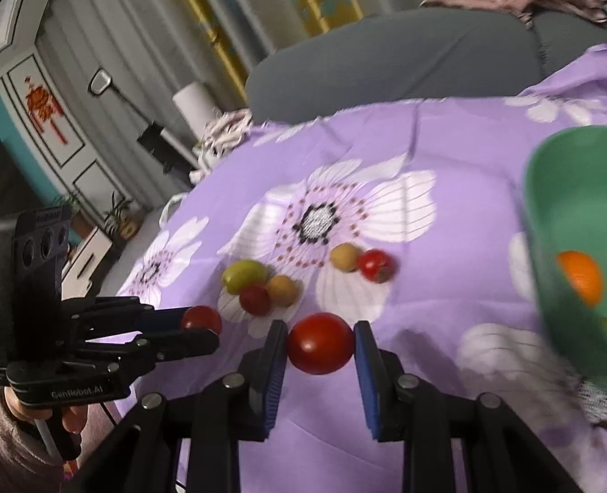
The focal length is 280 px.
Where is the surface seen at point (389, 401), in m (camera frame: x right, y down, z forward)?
(0.025, 0.045, 0.069)

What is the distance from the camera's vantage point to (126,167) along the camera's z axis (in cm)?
191.9

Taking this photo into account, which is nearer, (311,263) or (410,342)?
(410,342)

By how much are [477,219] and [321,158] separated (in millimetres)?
253

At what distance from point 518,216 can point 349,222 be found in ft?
0.512

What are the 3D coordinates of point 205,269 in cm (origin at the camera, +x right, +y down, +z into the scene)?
(-11.0, 2.5, 29.6)

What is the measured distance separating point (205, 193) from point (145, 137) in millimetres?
1020

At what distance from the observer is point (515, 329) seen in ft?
0.355

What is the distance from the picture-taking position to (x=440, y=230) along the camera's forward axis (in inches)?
7.91

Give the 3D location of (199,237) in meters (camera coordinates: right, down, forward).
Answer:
(-0.161, -0.015, 0.406)

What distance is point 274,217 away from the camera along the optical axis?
12.63 inches

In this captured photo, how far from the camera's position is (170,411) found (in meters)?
0.065

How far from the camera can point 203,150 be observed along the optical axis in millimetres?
799

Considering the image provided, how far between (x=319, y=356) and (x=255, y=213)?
251 millimetres

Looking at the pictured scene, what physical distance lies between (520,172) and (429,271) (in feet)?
0.553

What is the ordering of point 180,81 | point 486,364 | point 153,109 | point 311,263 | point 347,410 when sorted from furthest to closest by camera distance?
1. point 153,109
2. point 180,81
3. point 311,263
4. point 347,410
5. point 486,364

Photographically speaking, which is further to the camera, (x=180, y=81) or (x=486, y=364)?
(x=180, y=81)

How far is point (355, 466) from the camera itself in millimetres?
110

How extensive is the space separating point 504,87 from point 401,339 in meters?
0.544

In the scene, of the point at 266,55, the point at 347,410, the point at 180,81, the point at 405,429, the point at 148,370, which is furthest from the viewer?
the point at 180,81

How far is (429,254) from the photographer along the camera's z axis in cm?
19.6

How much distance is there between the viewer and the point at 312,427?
142 mm

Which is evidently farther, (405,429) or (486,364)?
(486,364)
